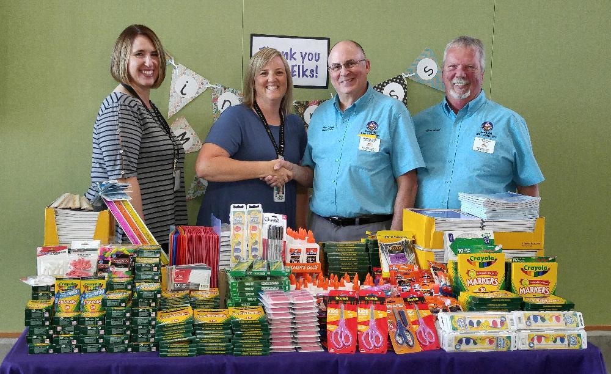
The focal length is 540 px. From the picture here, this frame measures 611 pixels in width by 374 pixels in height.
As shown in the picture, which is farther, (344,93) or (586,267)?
(586,267)

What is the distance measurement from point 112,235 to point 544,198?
10.4ft

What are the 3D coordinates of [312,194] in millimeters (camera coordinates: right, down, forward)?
(49, 54, 3766)

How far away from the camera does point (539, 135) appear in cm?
409

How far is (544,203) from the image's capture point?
413 centimetres

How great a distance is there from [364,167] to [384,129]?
26cm

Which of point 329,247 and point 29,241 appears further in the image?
point 29,241

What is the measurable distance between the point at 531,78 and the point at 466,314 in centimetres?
268

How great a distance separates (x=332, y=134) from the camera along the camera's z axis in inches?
130

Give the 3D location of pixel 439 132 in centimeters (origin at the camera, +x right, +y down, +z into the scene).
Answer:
(85, -35, 339)

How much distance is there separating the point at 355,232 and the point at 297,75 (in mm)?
1321

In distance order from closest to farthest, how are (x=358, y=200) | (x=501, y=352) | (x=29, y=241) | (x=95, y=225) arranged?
1. (x=501, y=352)
2. (x=95, y=225)
3. (x=358, y=200)
4. (x=29, y=241)

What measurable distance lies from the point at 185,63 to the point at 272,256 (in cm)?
195

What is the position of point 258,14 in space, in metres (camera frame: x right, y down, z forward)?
(-0.33, -1.22, 3.80)

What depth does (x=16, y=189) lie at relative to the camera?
3715 millimetres

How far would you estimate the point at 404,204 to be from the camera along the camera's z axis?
3.20 m

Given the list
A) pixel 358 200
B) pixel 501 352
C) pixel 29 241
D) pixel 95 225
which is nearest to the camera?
pixel 501 352

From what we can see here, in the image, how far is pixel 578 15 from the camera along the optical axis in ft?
13.3

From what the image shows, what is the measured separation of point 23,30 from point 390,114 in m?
2.53

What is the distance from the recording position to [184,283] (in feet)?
6.96

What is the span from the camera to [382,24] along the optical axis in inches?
154

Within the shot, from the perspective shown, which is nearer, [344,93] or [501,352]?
[501,352]

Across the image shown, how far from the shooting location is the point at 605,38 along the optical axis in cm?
408
